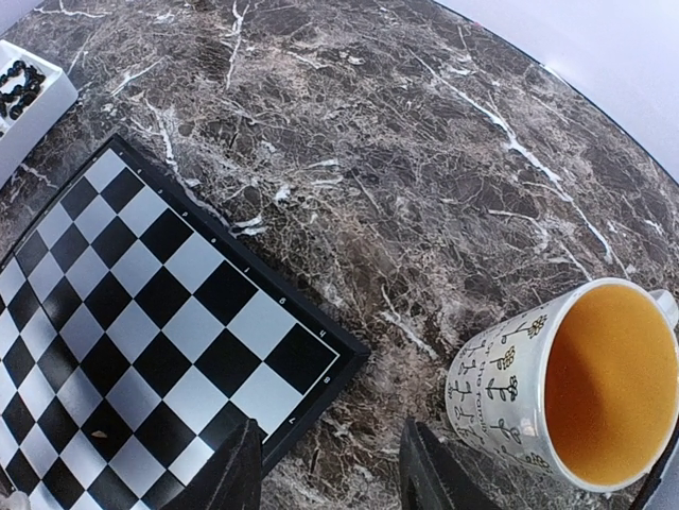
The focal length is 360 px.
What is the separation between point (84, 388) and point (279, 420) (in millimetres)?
138

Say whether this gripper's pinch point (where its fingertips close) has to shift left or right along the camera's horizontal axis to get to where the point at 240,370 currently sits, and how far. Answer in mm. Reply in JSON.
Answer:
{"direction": "left", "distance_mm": 54}

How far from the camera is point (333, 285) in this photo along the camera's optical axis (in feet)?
0.80

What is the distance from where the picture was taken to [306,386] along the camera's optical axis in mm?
205

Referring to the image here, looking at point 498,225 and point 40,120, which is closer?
point 498,225

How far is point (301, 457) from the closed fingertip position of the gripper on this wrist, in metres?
0.13

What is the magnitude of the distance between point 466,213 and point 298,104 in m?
0.17

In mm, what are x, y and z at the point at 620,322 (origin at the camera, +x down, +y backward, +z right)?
(31, -130, 135)

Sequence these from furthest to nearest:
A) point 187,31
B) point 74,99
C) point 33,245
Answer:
point 187,31
point 74,99
point 33,245

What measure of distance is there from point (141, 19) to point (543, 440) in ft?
1.83

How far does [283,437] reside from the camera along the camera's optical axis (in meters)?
0.19

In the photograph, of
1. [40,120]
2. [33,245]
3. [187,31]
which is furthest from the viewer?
[187,31]

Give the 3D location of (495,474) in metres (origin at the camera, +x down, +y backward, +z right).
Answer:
(0.146, -0.197, 0.112)

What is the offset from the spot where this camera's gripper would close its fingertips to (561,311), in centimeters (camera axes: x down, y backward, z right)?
(-3.1, -2.3, 8.7)

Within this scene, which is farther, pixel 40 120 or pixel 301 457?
pixel 40 120

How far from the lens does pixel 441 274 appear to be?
246 mm

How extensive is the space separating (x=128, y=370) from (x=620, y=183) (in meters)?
0.45

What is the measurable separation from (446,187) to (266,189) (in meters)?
0.14

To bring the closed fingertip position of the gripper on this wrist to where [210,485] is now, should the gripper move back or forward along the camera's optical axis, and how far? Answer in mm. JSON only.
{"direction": "back", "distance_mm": 32}

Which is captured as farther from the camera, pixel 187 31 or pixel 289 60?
pixel 187 31

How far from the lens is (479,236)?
0.841 ft

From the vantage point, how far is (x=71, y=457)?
7.09 inches

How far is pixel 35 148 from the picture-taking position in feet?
0.96

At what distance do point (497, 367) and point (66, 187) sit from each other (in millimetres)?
339

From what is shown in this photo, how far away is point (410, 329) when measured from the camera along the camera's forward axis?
233mm

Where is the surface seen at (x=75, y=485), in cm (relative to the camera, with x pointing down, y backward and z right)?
(15.7, -17.3, -17.5)

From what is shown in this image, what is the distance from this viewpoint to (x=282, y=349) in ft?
0.70
